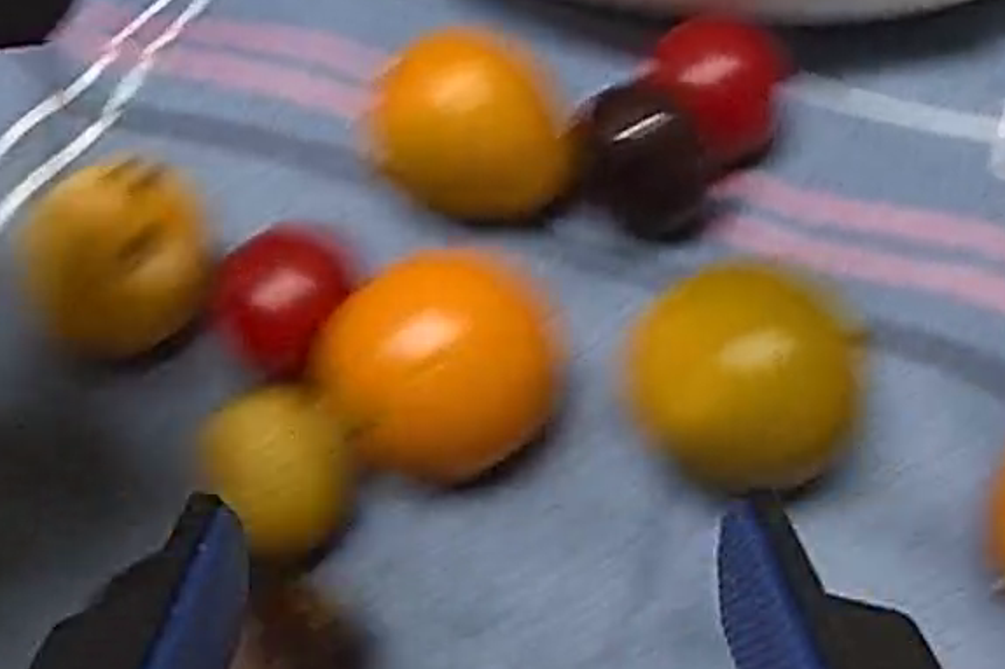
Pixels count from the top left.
If you scatter-plot the objects' pixel coordinates on matplotlib's default y-up axes without inverting them, which of the red fruit at (715, 89) or the yellow-green round fruit at (745, 374) is plotted higher?
A) the yellow-green round fruit B) the red fruit
Answer: A
If motion from the small yellow-green fruit at (277, 468)'s position to the red fruit at (715, 89)'s position continued one more equal step, would it end up to the right or left of the red fruit at (715, 89)?
A) left B) right
Answer: B
If the red fruit at (715, 89) tows the small yellow-green fruit at (277, 468) behind it, which way is the pair heading in the image, left or right?
A) left B) right
Answer: B
With pixel columns counted from the left edge, is the centre column minus the yellow-green round fruit at (745, 374)'s column positive or negative?
A) negative B) positive
Answer: A
